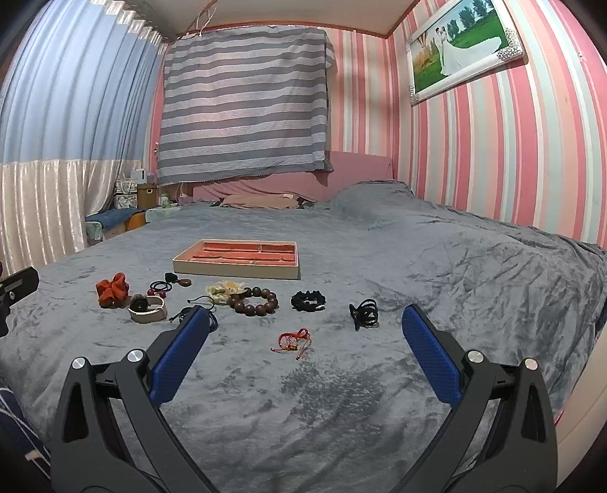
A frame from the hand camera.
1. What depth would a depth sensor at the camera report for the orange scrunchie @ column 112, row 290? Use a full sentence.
From where the picture was taken, the orange scrunchie @ column 112, row 290 is about 344 mm away.
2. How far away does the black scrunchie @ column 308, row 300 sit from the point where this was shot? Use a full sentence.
The range from the camera to the black scrunchie @ column 308, row 300 is 463 mm.
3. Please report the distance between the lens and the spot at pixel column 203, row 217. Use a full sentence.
The distance from the camera to the spot at pixel column 203, row 217 comes out to 1363 mm.
